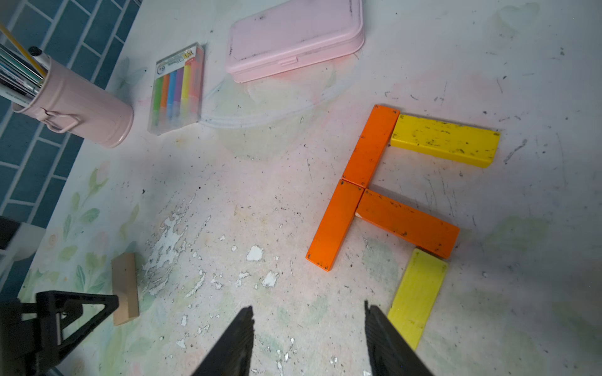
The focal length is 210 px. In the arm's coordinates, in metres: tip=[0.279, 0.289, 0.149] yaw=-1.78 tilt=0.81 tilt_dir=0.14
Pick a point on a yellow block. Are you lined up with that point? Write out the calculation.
Yellow block: at (446, 139)
Spot straight below the gripper: (349, 285)
Gap right in the picture ≈ 0.103 m
Gap up in the picture ≈ 0.130 m
Picture right, in the arm's axes = (cos(yaw), sin(yaw)) = (cos(-1.78), sin(-1.78)) = (-0.208, -0.978)
Picture up, in the arm's axes = (-sin(yaw), cos(yaw)) = (0.978, -0.208)
Move = gap right × picture right + gap up × picture up = 0.103 × (-0.208, -0.978) + 0.130 × (0.978, -0.208) = (0.106, -0.128) m
Goal = tip + move = (0.279, 0.289) + (0.106, -0.128) = (0.385, 0.161) m
Distance to move = √(0.106² + (-0.128)²) = 0.166 m
Lined up (within 0.02 m)? 0.166 ≥ 0.02, so no
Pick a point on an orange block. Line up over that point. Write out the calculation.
Orange block: at (407, 222)
Spot straight below the gripper: (349, 285)
Gap right in the picture ≈ 0.060 m
Gap up in the picture ≈ 0.056 m
Picture right, in the arm's axes = (cos(yaw), sin(yaw)) = (cos(-1.78), sin(-1.78)) = (-0.208, -0.978)
Picture up, in the arm's axes = (-sin(yaw), cos(yaw)) = (0.978, -0.208)
Move = gap right × picture right + gap up × picture up = 0.060 × (-0.208, -0.978) + 0.056 × (0.978, -0.208) = (0.042, -0.070) m
Goal = tip + move = (0.279, 0.289) + (0.042, -0.070) = (0.321, 0.219) m
Distance to move = √(0.042² + (-0.070)²) = 0.082 m
Already lined up (within 0.02 m)? 0.082 ≥ 0.02, so no
